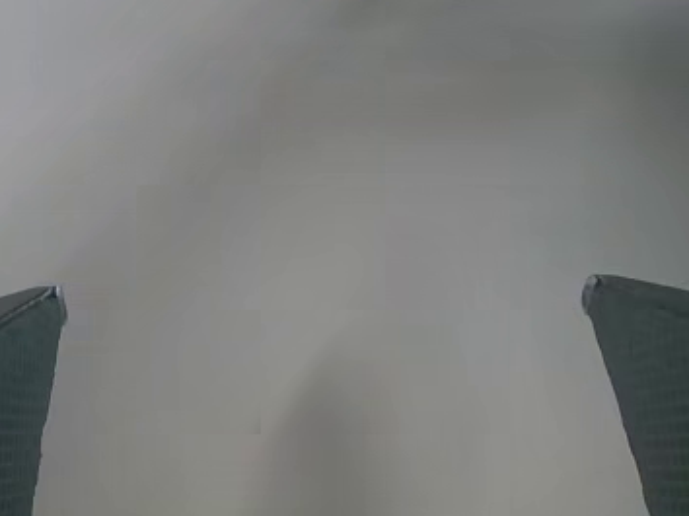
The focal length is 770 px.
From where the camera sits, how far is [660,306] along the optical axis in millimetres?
87

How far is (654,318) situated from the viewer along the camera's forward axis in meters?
0.088

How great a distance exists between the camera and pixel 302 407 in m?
0.149

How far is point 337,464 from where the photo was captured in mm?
142

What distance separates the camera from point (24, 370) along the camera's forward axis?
8.2 cm

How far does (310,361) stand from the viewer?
156 mm

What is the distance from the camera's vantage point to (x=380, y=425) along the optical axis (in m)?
0.147
